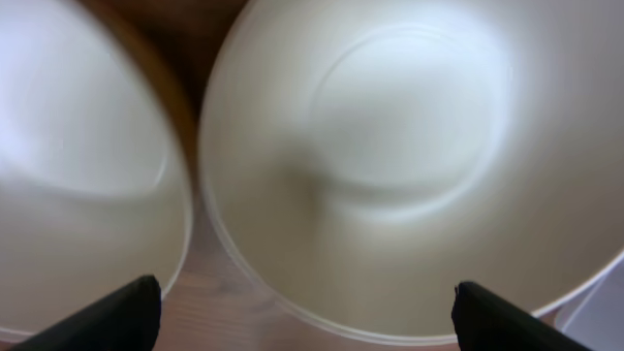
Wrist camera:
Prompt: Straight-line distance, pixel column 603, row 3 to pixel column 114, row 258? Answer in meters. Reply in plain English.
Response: Straight-line distance, pixel column 603, row 3 to pixel column 114, row 258: 0.294 metres.

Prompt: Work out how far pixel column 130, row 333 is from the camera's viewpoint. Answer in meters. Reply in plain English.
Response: Pixel column 130, row 333 sits 0.080 metres from the camera.

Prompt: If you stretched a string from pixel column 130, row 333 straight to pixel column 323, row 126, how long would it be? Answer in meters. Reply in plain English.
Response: Going straight from pixel column 130, row 333 to pixel column 323, row 126 covers 0.128 metres.

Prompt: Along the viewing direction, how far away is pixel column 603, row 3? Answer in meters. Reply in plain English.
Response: Pixel column 603, row 3 sits 0.151 metres from the camera.

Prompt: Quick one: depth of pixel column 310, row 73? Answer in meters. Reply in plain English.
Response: Relative to the camera, pixel column 310, row 73 sits at a depth of 0.168 metres.

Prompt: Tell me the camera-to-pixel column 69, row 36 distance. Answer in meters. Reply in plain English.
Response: The depth of pixel column 69, row 36 is 0.166 metres.

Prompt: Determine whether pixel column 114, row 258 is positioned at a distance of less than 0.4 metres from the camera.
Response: yes

